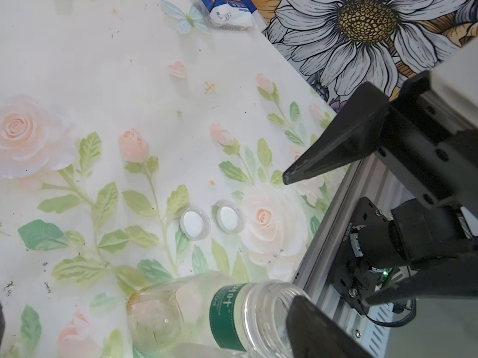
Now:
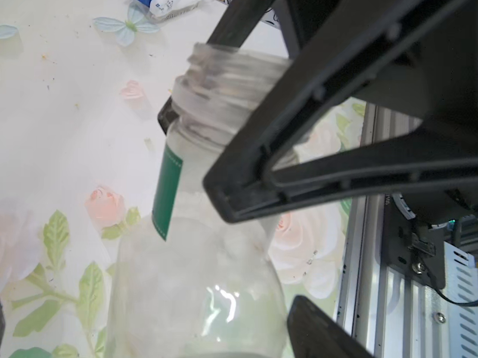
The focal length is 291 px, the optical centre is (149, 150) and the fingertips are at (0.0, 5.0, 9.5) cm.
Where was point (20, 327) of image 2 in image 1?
[45, 204]
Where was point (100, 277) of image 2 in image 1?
[115, 196]
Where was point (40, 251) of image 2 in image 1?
[74, 156]
